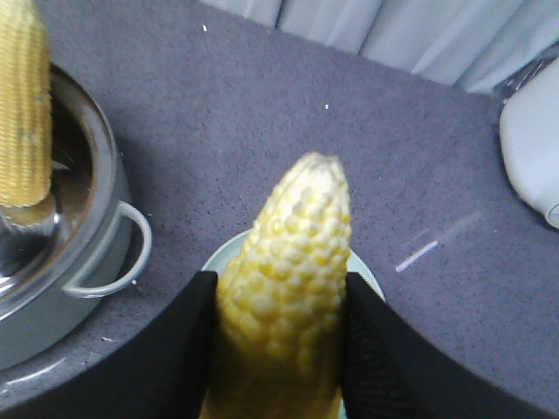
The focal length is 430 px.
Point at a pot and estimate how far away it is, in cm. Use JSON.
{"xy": [65, 244], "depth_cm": 29.3}
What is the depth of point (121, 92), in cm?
52.1
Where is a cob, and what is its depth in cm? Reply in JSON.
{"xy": [282, 290], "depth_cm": 11.1}
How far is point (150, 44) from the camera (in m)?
0.566
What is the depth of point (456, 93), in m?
0.663
